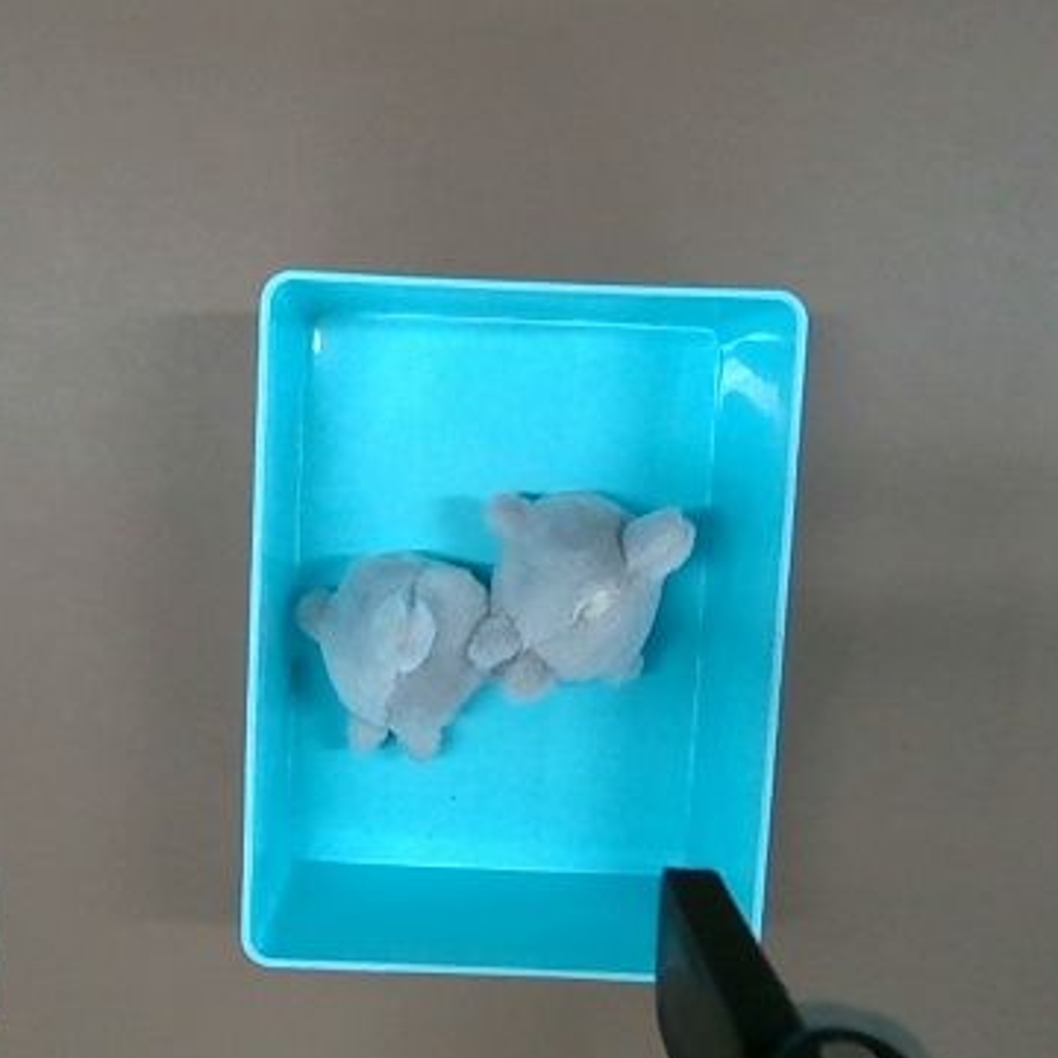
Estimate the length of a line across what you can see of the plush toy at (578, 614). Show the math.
Physical span ~ 9.1 cm
Endpoints: (569, 679), (595, 496)
Span in the image = sqrt((595 - 569)**2 + (679 - 496)**2) = 185 px
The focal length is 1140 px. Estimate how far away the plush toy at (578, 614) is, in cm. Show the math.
Distance from the camera = focal length * physical span / span in the image = 1140 * 9.1 / 185 = 56.1 cm
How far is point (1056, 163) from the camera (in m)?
0.599
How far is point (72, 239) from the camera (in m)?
0.604
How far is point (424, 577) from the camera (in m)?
0.558
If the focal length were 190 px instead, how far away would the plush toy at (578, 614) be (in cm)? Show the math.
Distance from the camera = focal length * physical span / span in the image = 190 * 9.1 / 185 = 9.3 cm
